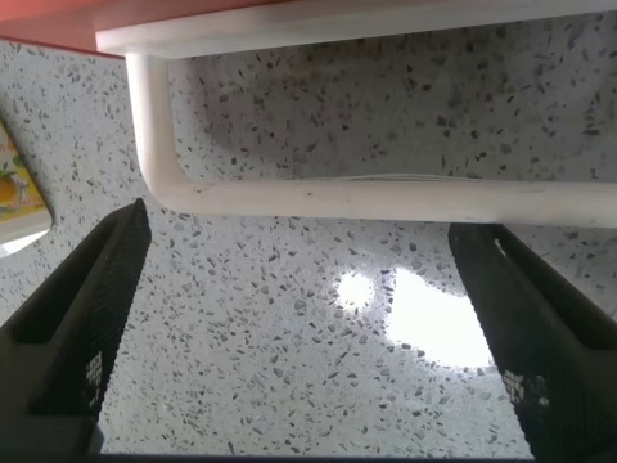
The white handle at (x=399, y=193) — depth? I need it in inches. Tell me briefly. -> 4.5 inches, roughly.
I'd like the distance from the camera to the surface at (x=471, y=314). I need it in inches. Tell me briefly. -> Roughly 6.4 inches.
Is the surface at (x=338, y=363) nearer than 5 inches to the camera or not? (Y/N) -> N.
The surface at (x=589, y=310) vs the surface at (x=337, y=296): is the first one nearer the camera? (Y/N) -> Y.
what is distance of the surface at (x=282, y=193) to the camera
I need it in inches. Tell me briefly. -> Roughly 4.8 inches from the viewpoint.
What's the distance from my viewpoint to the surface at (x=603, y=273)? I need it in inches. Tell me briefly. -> It's about 5.8 inches away.
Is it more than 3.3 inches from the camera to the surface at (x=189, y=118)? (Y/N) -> Y.
